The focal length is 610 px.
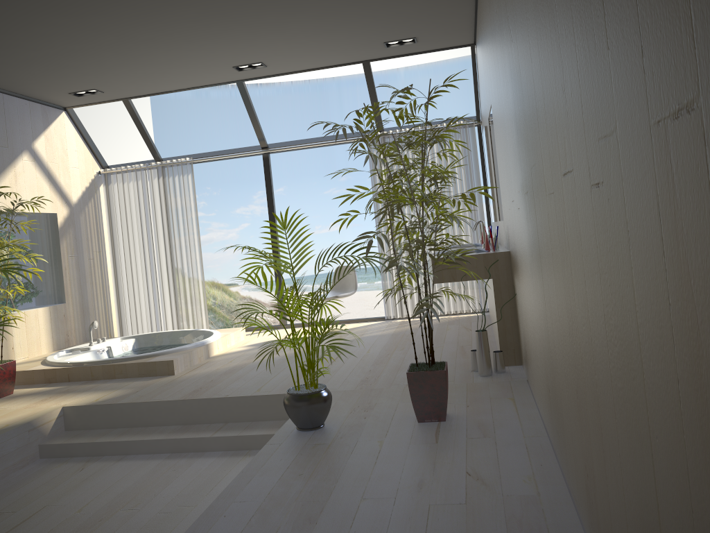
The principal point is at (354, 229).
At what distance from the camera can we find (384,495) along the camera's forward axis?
2.32 m

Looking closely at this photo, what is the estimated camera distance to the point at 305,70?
6.38 meters

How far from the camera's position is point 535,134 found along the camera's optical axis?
2.10 meters

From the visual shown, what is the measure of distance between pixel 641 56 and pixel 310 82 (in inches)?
674

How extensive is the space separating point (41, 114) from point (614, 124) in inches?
265

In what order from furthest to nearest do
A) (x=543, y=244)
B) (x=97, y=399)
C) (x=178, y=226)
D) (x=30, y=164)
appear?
1. (x=178, y=226)
2. (x=30, y=164)
3. (x=97, y=399)
4. (x=543, y=244)

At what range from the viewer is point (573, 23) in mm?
1276

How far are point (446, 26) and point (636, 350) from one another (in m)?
4.86

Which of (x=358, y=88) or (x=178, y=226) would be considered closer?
(x=178, y=226)

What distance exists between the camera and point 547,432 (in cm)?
282

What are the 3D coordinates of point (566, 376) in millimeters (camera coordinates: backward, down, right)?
(-1957, 468, 676)

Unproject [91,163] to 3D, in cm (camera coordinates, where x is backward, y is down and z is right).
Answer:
(-729, -79, -313)

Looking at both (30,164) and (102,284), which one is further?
(102,284)

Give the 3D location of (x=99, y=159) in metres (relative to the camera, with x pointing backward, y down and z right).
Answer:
(-7.41, -0.84, -3.08)

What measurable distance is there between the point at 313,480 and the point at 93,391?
2.88 meters

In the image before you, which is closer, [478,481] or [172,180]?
[478,481]

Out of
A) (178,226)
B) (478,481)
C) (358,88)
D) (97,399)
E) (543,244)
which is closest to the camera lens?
(543,244)

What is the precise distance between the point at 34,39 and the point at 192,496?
3660 millimetres

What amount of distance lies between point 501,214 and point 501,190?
17.0 inches

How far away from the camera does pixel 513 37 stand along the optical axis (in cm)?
249

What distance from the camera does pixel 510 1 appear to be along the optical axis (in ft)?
8.03

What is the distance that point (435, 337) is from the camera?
18.1 ft

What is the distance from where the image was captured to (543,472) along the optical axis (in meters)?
2.37
